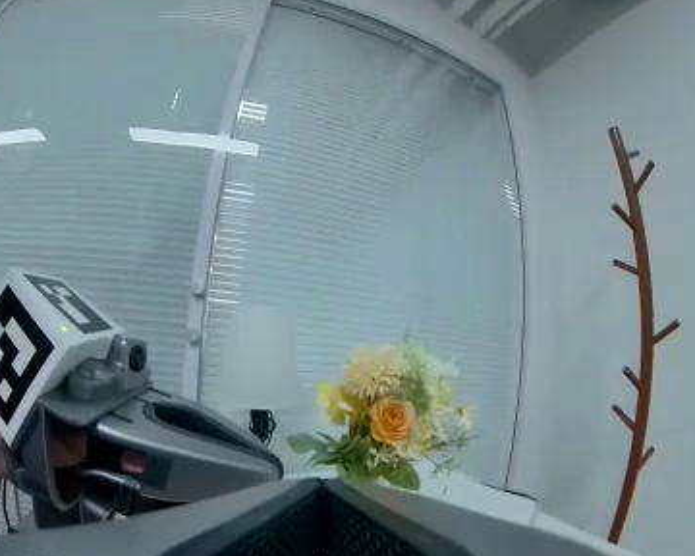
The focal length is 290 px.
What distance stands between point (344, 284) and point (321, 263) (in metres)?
0.087

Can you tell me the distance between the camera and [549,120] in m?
1.255

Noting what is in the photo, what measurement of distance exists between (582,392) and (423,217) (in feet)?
2.952

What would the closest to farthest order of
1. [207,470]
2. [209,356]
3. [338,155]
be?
[207,470] → [209,356] → [338,155]

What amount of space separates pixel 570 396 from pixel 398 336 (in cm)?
79.7

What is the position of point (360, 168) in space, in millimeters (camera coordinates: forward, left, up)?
(918, -42, 341)

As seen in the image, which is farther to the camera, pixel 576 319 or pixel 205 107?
pixel 576 319

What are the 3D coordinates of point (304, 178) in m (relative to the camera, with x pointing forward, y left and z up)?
(0.828, 0.118, 0.285)

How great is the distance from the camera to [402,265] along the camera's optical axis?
0.912m

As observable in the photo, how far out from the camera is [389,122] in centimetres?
102.0

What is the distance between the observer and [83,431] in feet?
0.334

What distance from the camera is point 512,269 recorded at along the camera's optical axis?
1.159 meters

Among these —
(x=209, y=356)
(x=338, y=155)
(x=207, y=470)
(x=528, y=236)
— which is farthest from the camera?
(x=528, y=236)

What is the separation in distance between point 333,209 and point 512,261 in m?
0.800

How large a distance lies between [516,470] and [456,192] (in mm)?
1203

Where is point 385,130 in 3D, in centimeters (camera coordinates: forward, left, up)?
(100.2, -13.4, 51.3)

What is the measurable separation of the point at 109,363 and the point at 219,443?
9.0cm

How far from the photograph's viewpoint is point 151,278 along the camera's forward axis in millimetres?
606

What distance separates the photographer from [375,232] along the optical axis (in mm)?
891

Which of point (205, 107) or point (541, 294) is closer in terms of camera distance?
point (205, 107)

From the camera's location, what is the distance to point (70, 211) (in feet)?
1.801

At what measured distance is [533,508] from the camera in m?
0.371

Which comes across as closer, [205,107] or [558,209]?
[205,107]
